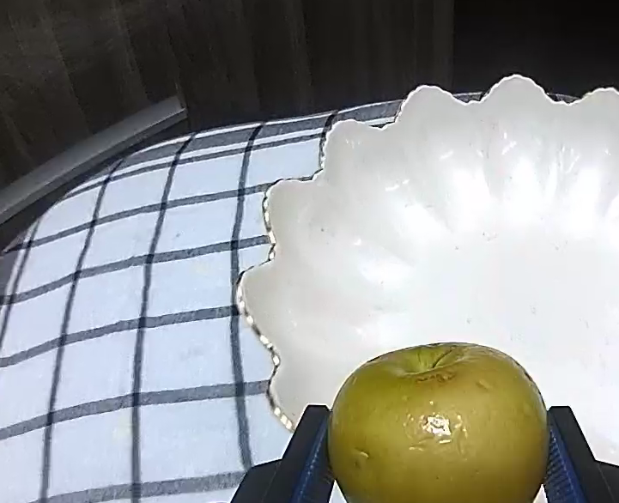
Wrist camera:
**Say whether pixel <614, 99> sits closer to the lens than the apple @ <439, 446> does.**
no

